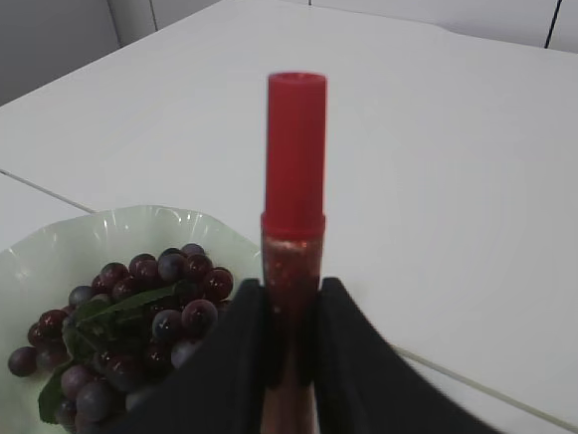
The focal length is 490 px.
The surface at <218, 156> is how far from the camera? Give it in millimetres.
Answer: 528 mm.
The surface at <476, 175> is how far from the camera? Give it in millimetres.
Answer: 478 mm.
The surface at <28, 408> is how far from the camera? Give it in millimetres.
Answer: 315 mm.
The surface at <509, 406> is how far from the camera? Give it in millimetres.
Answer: 305 mm.
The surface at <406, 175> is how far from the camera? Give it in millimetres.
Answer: 484 mm.
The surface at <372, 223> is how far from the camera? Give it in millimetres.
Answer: 435 mm.
